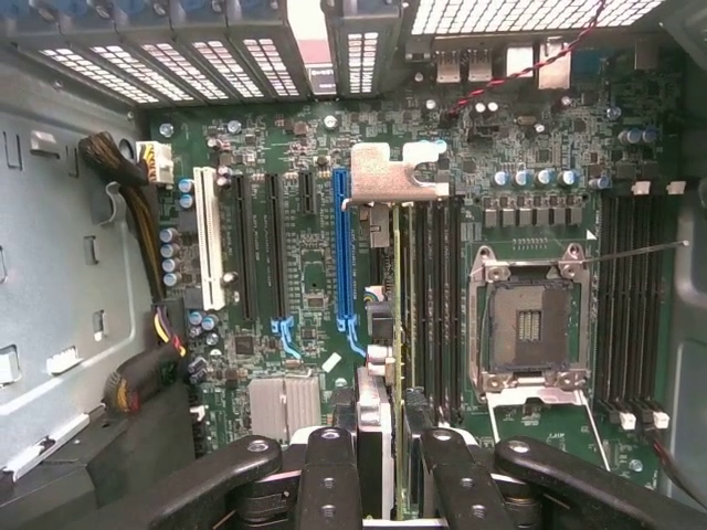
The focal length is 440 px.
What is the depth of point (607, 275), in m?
0.268
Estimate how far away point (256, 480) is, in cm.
9.4
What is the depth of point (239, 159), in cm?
26.4
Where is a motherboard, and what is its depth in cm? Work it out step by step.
Pixel: (460, 275)
Edge pixels: (164, 281), (669, 267)
Apparent size = sqrt((669 - 164)^2 + (281 - 267)^2) = 505 px
Actual size ≈ 31.6 cm
Distance from the camera = focal length * actual size / apparent size = 440 * 31.6 / 505 = 27.5 cm
